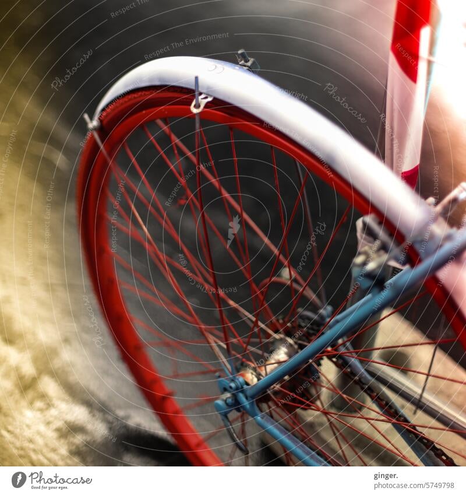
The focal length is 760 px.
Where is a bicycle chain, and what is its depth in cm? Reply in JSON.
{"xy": [394, 413], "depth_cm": 106.1}
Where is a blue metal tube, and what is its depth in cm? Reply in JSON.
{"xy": [282, 434], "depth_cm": 95.7}
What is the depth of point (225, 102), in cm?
80.9
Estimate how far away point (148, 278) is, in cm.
120.5
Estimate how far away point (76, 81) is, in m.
1.175
